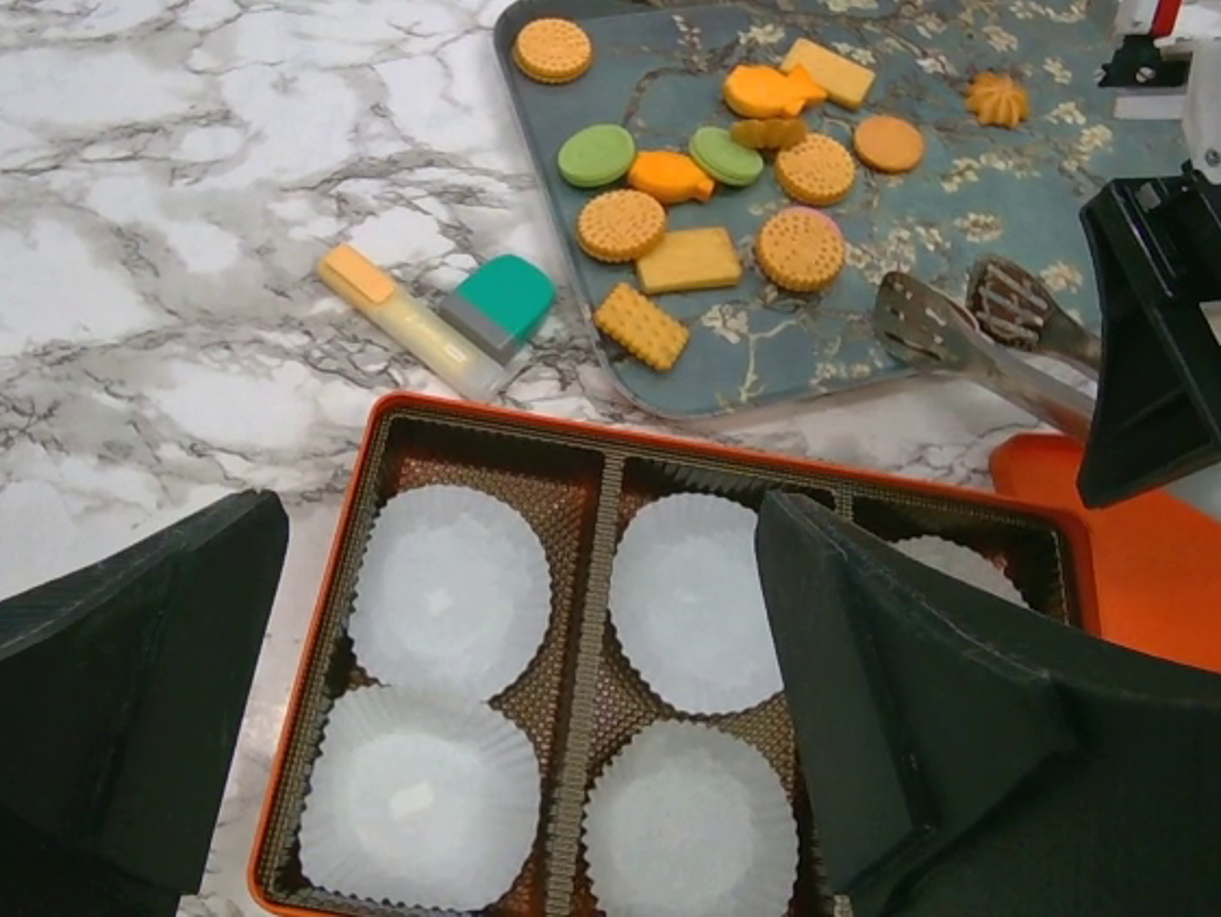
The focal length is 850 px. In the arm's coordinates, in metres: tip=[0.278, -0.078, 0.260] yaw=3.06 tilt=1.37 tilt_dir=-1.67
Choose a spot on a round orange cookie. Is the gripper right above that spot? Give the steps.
Round orange cookie: at (798, 248)
Spot straight below the gripper: (485, 711)
Error right in the image ≈ 0.161 m
Error up in the image ≈ 0.242 m
Image right, in the arm's axes = (cos(yaw), sin(yaw)) = (cos(3.06), sin(3.06)) = (-0.997, 0.082)
Image up, in the arm's axes = (-sin(yaw), cos(yaw)) = (-0.082, -0.997)
Move = error right × image right + error up × image up = 0.161 × (-0.997, 0.082) + 0.242 × (-0.082, -0.997) = (-0.180, -0.228) m
Goal = tip + move = (0.278, -0.078) + (-0.180, -0.228) = (0.098, -0.306) m
Length of the move = √((-0.180)² + (-0.228)²) = 0.290 m
Lined up (within 0.02 m)? 0.290 ≥ 0.02, so no
